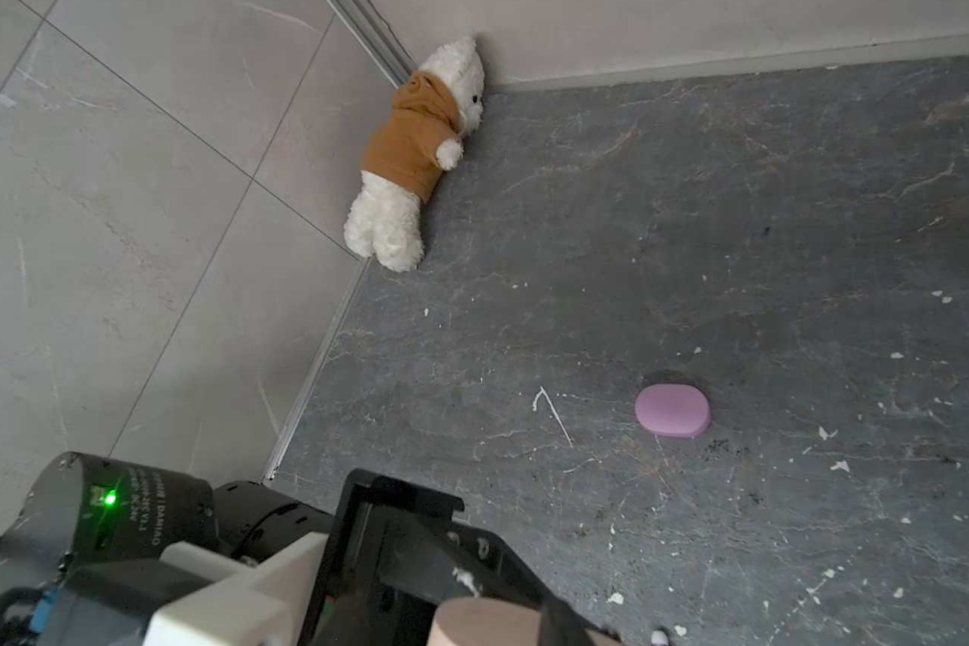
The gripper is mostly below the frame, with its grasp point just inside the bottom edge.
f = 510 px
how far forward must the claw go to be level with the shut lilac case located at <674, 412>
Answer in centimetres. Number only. 29.8
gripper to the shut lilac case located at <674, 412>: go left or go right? right
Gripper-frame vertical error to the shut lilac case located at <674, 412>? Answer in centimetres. 16.1 down
